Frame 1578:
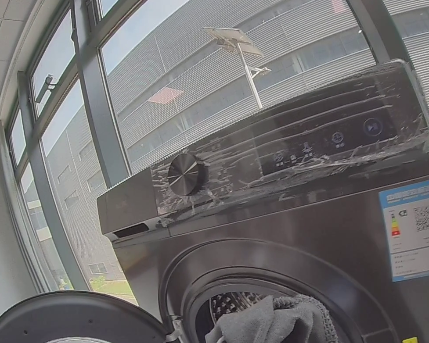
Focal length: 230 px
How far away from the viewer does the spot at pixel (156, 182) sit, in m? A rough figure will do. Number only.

0.4

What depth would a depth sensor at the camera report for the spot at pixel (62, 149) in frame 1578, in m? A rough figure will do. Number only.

2.1

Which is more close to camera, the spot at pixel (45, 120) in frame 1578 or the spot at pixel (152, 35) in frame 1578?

spot at pixel (152, 35) in frame 1578

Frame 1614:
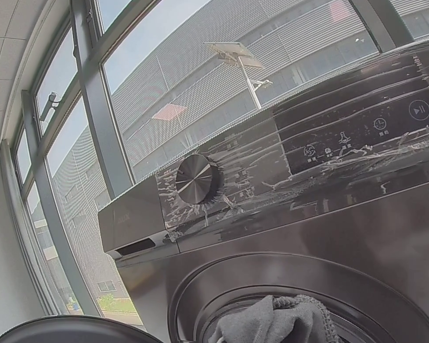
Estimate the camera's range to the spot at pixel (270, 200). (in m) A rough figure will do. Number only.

0.2

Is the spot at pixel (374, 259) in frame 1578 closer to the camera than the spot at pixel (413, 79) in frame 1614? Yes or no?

no

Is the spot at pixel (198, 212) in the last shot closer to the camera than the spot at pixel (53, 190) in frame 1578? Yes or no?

yes

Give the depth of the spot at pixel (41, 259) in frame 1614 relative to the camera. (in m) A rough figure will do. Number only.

2.8

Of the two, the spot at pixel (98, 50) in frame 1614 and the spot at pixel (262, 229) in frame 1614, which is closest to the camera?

spot at pixel (262, 229) in frame 1614

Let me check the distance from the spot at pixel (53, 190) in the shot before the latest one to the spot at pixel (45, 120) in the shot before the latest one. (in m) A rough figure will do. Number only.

0.8

